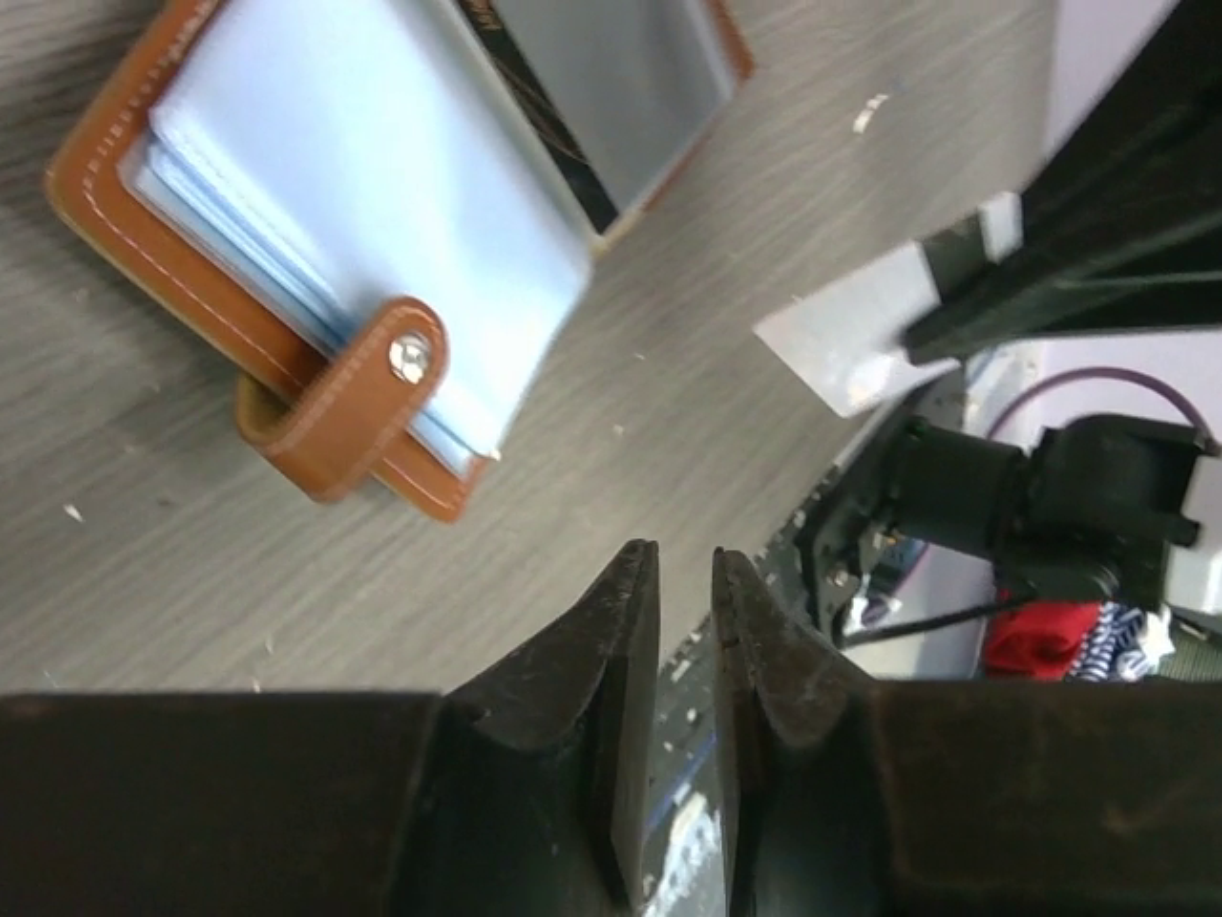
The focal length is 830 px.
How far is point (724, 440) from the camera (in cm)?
31.3
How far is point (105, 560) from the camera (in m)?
0.145
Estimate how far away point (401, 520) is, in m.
0.196
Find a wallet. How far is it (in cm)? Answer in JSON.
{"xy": [354, 170], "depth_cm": 15.2}
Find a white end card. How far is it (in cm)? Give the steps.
Pixel: (833, 333)
Opposite edges: (798, 374), (938, 300)
Span in the image = √((938 - 798)² + (374 - 300)²) = 158 px
True span ≈ 3.5 cm
Depth = focal length × true span / span in the image = 830 × 3.5 / 158 = 18.4 cm
